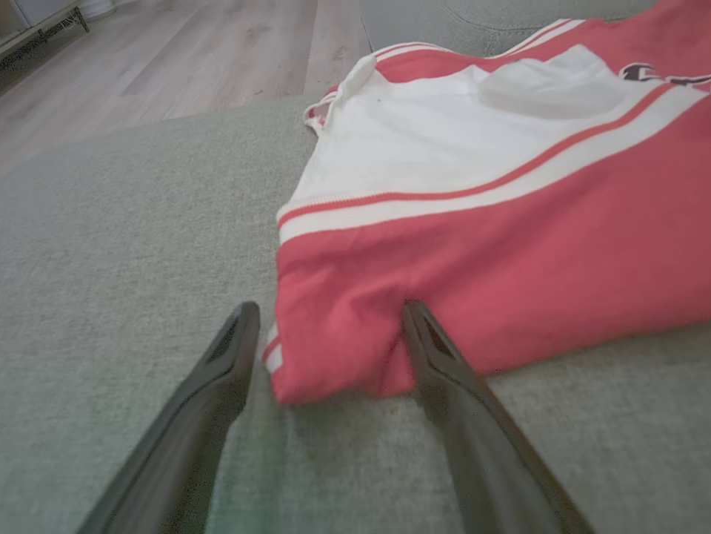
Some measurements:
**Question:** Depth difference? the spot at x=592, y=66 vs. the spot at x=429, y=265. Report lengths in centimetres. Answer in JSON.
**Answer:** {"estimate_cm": 5.3}

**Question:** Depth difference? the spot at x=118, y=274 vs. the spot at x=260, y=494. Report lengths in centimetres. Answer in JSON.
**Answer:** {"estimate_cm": 5.7}

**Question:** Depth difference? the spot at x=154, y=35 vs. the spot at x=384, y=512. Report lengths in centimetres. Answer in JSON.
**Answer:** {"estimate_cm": 171.3}

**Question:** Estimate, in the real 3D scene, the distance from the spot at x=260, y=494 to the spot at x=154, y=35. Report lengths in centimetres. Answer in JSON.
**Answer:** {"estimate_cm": 233.6}

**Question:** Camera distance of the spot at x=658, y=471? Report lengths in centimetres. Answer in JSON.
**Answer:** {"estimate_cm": 7.3}

